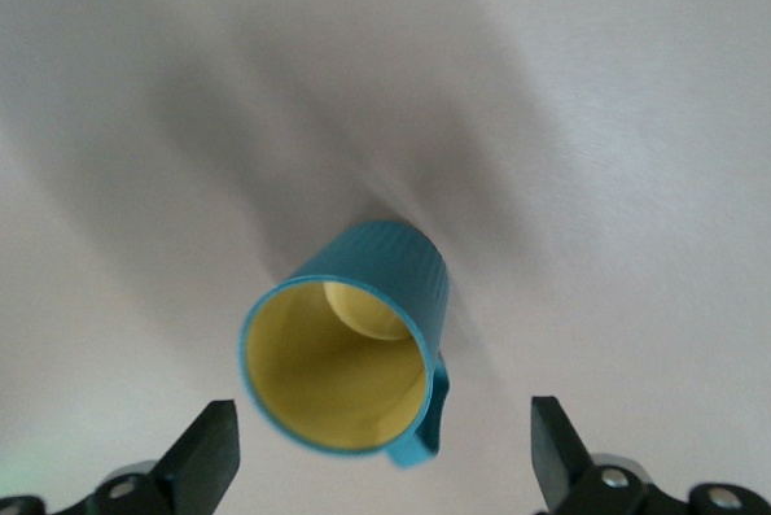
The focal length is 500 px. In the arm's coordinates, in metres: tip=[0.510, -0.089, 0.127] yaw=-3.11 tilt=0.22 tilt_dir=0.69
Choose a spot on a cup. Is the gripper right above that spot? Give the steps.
Cup: pixel (341, 361)
Spot straight below the gripper: (432, 281)
Error right in the picture: about -0.042 m
Error up in the picture: about -0.033 m
Picture right, in the arm's axes = (cos(yaw), sin(yaw)) = (cos(-3.11), sin(-3.11)) = (-1.000, -0.032)
Picture up, in the arm's axes = (-sin(yaw), cos(yaw)) = (0.032, -1.000)
Move = error right * picture right + error up * picture up = -0.042 * (-1.000, -0.032) + (-0.033) * (0.032, -1.000) = (0.041, 0.034) m
Goal = tip + move = (0.510, -0.089) + (0.041, 0.034) = (0.551, -0.055) m
Length of the move = sqrt(0.041^2 + 0.034^2) = 0.053 m
Lined up (within 0.02 m)? 0.053 >= 0.02, so no
